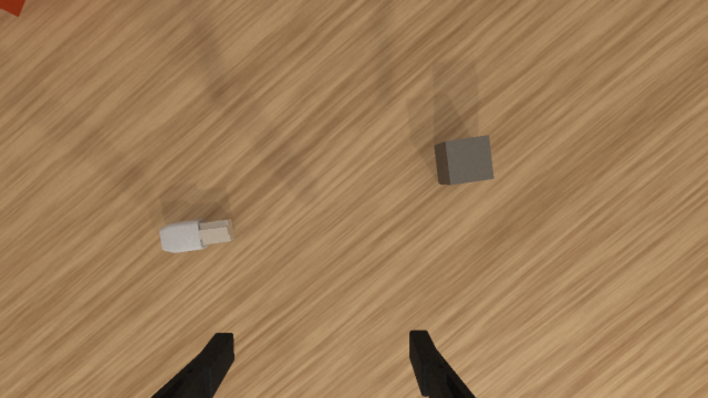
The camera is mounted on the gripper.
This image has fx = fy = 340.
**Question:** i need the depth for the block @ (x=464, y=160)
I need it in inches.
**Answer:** Approximately 6.5 in.

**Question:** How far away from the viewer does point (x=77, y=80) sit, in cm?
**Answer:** Approximately 18.1 cm.

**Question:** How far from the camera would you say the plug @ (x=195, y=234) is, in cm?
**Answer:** Approximately 17.6 cm.

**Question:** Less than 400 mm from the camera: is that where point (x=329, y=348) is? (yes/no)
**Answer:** Yes.

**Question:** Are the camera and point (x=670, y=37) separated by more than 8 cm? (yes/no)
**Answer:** Yes.

